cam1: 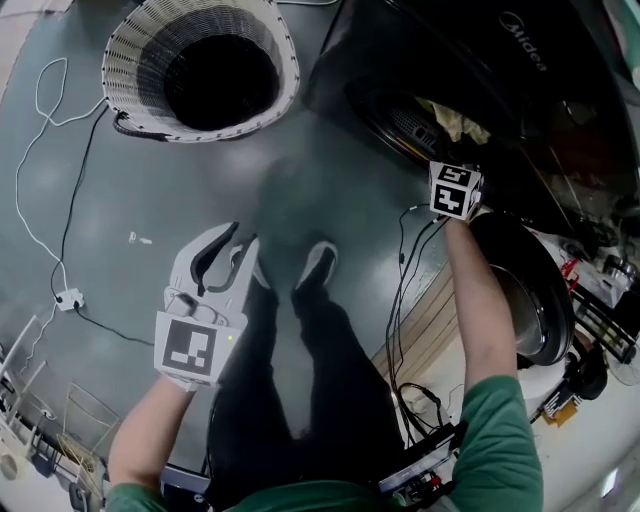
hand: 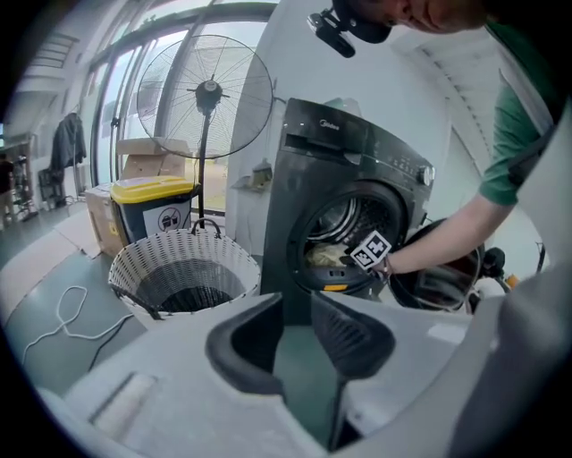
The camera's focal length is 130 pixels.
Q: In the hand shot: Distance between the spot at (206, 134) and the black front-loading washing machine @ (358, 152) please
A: ~842 mm
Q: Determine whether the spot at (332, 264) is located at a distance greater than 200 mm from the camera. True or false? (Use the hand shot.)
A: True
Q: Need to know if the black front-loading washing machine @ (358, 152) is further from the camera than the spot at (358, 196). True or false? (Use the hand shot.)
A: False
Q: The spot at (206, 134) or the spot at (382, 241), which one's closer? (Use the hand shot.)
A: The spot at (382, 241)
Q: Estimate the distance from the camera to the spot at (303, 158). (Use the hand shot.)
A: ~292 mm
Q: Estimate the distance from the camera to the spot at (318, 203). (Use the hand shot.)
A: ~333 mm
